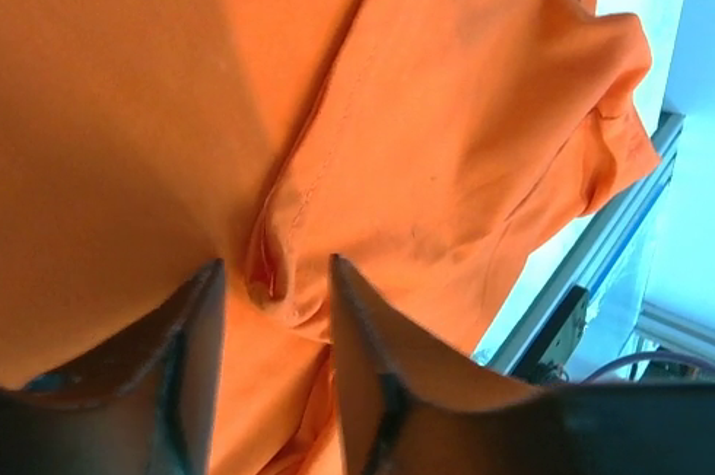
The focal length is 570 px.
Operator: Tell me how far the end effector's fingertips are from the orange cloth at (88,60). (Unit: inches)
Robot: 2.8 in
